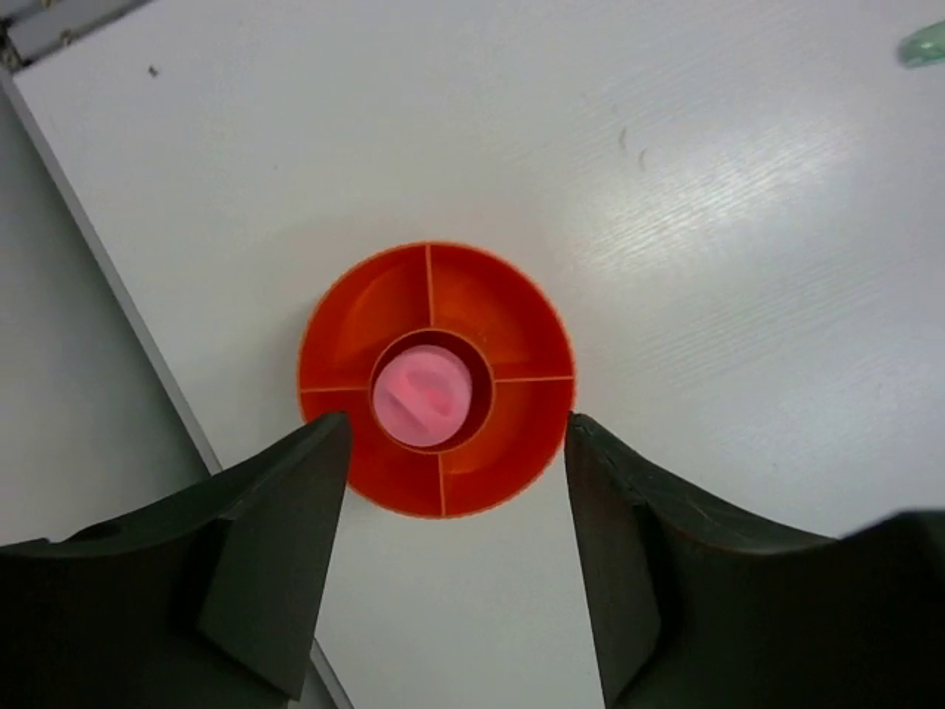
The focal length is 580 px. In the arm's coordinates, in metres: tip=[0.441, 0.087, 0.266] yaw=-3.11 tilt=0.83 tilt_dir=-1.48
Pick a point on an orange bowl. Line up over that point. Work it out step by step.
Orange bowl: pixel (508, 319)
Where the gripper would land: (480, 381)
Error right in the picture ~ 0.013 m
Error up in the picture ~ 0.032 m
Picture right, in the arm's axes = (cos(yaw), sin(yaw)) = (cos(-3.11), sin(-3.11)) = (-1.000, -0.032)
Picture up, in the arm's axes = (-sin(yaw), cos(yaw)) = (0.032, -1.000)
Move = error right * picture right + error up * picture up = 0.013 * (-1.000, -0.032) + 0.032 * (0.032, -1.000) = (-0.012, -0.032) m
New position = tip + move = (0.441, 0.087) + (-0.012, -0.032) = (0.429, 0.055) m
Distance to move = sqrt((-0.012)**2 + (-0.032)**2) = 0.034 m
Lined up before the move (within 0.02 m)? 0.034 >= 0.02, so no
